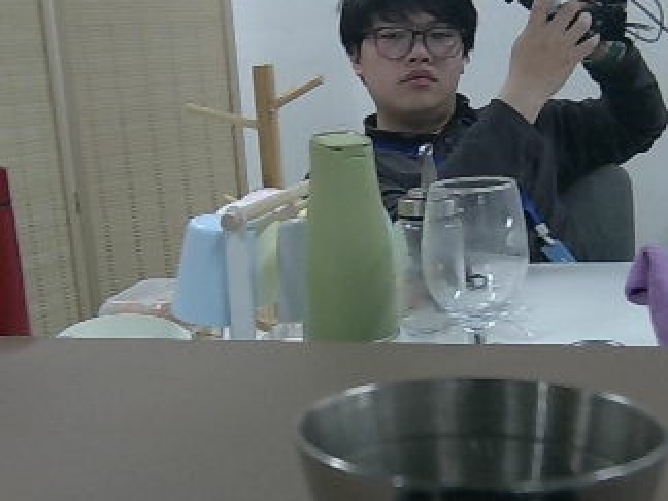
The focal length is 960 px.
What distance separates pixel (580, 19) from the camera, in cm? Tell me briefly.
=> Seen from the camera, pixel (580, 19) lies at a depth of 121.3 centimeters.
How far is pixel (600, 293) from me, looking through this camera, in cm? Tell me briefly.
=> In camera coordinates, pixel (600, 293) has a depth of 108.7 centimeters.
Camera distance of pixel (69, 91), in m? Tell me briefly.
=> The camera sees pixel (69, 91) at a depth of 1.913 meters.
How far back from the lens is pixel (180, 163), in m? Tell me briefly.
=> The camera is separated from pixel (180, 163) by 2.077 meters.
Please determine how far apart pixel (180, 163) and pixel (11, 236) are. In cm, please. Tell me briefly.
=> The vector from pixel (180, 163) to pixel (11, 236) has a length of 130.6 centimeters.
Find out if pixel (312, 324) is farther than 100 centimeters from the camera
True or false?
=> false
